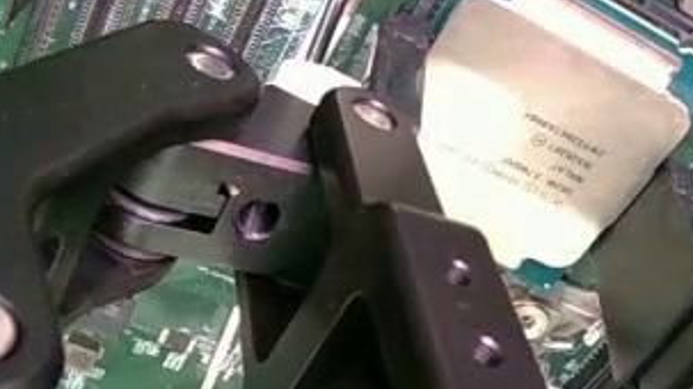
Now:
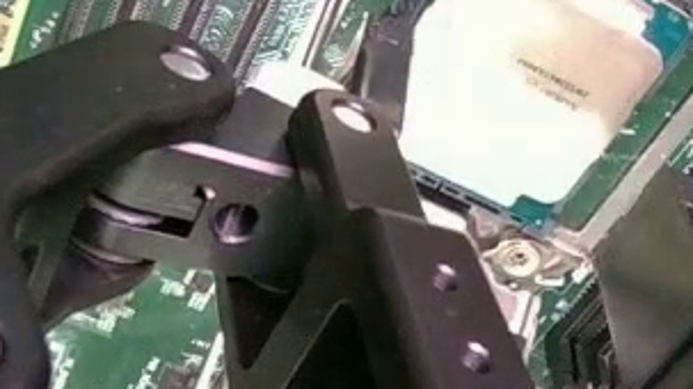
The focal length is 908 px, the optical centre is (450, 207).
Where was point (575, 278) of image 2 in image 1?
[585, 340]
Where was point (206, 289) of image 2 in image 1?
[184, 348]
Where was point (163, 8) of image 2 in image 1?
hidden
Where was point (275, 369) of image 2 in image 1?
on the gripper
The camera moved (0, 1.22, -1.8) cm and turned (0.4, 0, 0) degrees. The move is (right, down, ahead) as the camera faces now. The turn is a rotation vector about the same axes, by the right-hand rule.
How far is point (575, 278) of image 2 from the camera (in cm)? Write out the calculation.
Match in image 1: (585, 340)
Lens distortion: small
Corrected for the turn = (585, 340) rotated by (-0.4, 0, 0) degrees = (585, 346)
Disparity in y = 346 - 278 = 68 px
Pixels from centre = 346 - 207 = 139 px
Depth = (focal length × move down - pixels from centre × move ahead) / disparity = (908 × 1.22 - 139 × (-1.8)) / 68 = (1107.76 - (-250.2)) / 68 = 1357.96 / 68 = 20.0 cm
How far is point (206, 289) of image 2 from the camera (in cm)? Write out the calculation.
Match in image 1: (184, 348)
Lens distortion: small
Corrected for the turn = (184, 348) rotated by (-0.4, 0, 0) degrees = (184, 354)
Disparity in y = 354 - 289 = 65 px
Pixels from centre = 354 - 207 = 147 px
Depth = (focal length × move down - pixels from centre × move ahead) / disparity = (908 × 1.22 - 147 × (-1.8)) / 65 = (1107.76 - (-264.6)) / 65 = 1372.36 / 65 = 21.1 cm
